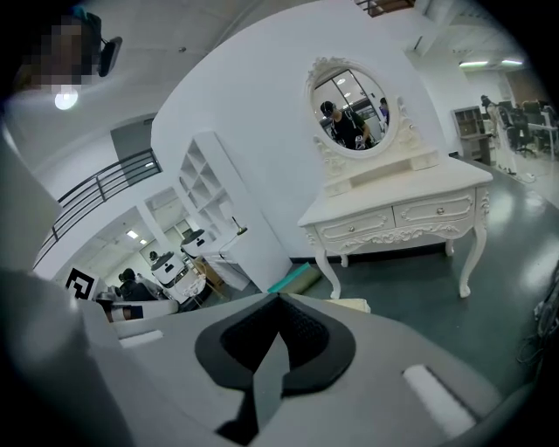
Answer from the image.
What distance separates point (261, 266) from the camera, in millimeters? 1364 mm
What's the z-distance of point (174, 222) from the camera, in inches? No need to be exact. 134 in
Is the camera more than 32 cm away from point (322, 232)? Yes
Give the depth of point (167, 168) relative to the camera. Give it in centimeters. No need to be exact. 228 cm
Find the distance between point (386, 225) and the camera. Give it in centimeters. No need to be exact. 51 cm
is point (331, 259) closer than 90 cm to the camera No
